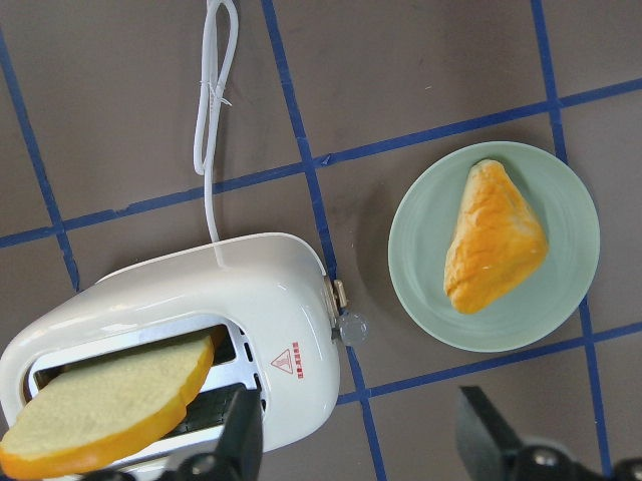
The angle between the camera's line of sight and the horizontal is 80°.
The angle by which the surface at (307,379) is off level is 7°.
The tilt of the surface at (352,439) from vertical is 90°.
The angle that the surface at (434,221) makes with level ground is 6°.
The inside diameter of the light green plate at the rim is 193 mm.
